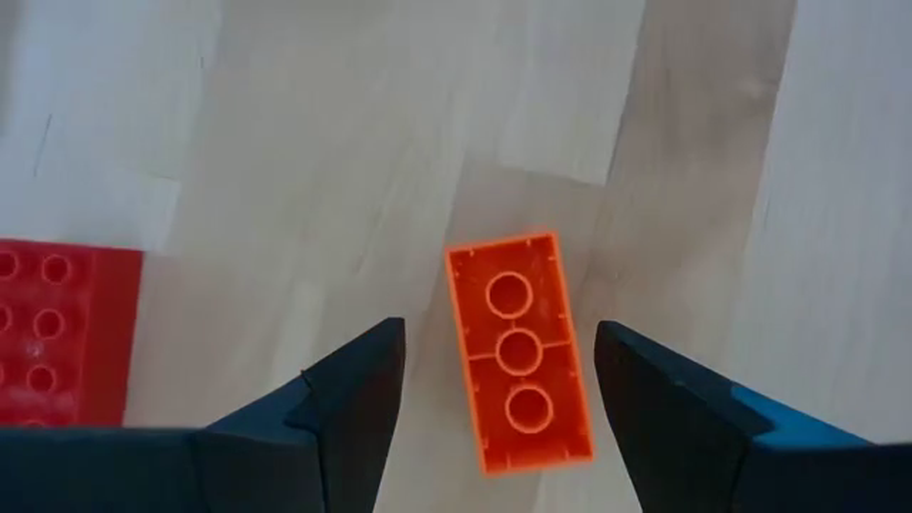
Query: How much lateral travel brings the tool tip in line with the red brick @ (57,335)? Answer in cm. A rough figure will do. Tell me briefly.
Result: For the red brick @ (57,335): 13 centimeters left.
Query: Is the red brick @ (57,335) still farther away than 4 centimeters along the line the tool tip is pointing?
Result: no
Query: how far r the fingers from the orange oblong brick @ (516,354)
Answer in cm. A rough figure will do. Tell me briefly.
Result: Distance is 2 centimeters.
